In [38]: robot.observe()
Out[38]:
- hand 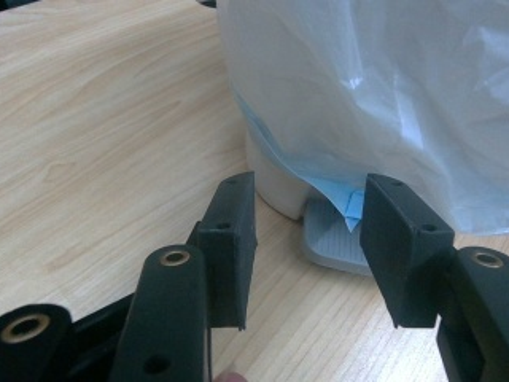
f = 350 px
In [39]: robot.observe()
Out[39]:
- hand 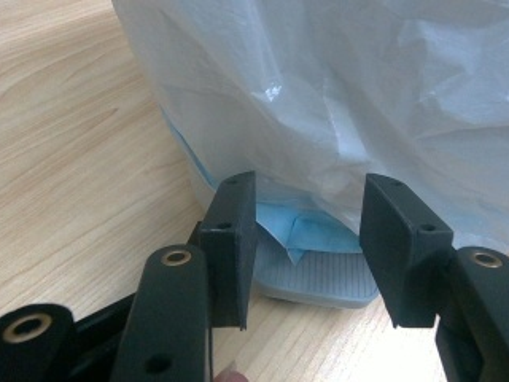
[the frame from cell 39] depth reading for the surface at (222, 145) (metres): 0.107
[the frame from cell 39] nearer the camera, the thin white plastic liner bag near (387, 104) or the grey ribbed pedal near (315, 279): thin white plastic liner bag
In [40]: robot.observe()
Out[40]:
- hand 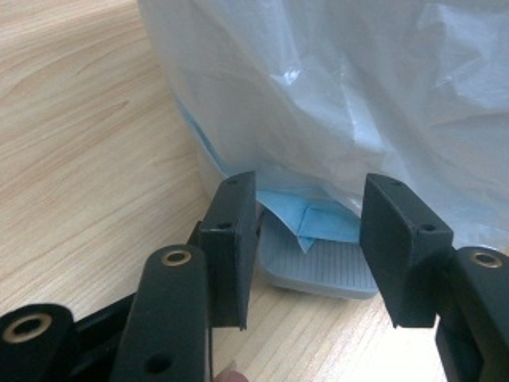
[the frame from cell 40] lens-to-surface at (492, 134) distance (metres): 0.085
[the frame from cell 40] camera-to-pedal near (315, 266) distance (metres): 0.169
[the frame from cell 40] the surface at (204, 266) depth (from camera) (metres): 0.070
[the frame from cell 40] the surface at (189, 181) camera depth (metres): 0.225
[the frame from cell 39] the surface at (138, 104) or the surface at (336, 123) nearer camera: surface at (336, 123)
